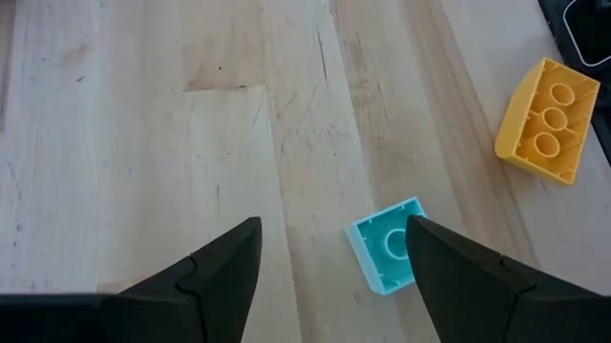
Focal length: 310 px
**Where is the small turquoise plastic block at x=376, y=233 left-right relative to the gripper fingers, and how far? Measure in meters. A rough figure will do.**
right 0.02 m

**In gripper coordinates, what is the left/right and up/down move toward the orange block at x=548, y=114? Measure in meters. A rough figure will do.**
right 0.11 m / up 0.03 m

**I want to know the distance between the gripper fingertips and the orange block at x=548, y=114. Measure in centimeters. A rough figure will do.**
about 13 cm

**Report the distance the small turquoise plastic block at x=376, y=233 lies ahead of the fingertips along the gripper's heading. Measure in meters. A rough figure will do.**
about 0.02 m

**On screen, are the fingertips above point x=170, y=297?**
yes

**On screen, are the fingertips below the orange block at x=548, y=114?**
yes

